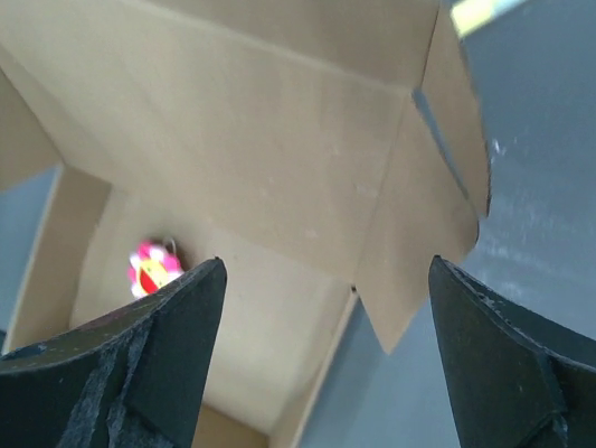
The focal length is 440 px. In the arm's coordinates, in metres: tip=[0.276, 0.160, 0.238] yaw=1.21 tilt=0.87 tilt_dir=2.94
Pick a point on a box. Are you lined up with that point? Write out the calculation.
Box: at (215, 89)
Spot straight below the gripper: (363, 238)
Gap right in the image ≈ -0.065 m
Gap up in the image ≈ 0.075 m
Image right, in the arm's axes = (cos(yaw), sin(yaw)) = (cos(1.21), sin(1.21)) = (0.353, 0.936)
Image up, in the arm's axes = (-sin(yaw), cos(yaw)) = (-0.936, 0.353)
Move = gap right * image right + gap up * image up = -0.065 * (0.353, 0.936) + 0.075 * (-0.936, 0.353) = (-0.093, -0.034) m
Target = tip + move = (0.276, 0.160) + (-0.093, -0.034) = (0.183, 0.126) m
Distance to move = sqrt((-0.093)^2 + (-0.034)^2) = 0.099 m
Lined up (within 0.02 m)? 0.099 >= 0.02, so no
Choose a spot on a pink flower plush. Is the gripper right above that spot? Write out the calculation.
Pink flower plush: at (154, 266)
Spot straight below the gripper: (363, 238)
Gap right in the image ≈ -0.193 m
Gap up in the image ≈ -0.035 m
Image right, in the arm's axes = (cos(yaw), sin(yaw)) = (cos(1.21), sin(1.21)) = (0.353, 0.936)
Image up, in the arm's axes = (-sin(yaw), cos(yaw)) = (-0.936, 0.353)
Move = gap right * image right + gap up * image up = -0.193 * (0.353, 0.936) + (-0.035) * (-0.936, 0.353) = (-0.035, -0.193) m
Target = tip + move = (0.276, 0.160) + (-0.035, -0.193) = (0.241, -0.033) m
Distance to move = sqrt((-0.035)^2 + (-0.193)^2) = 0.196 m
Lined up (within 0.02 m)? 0.196 >= 0.02, so no
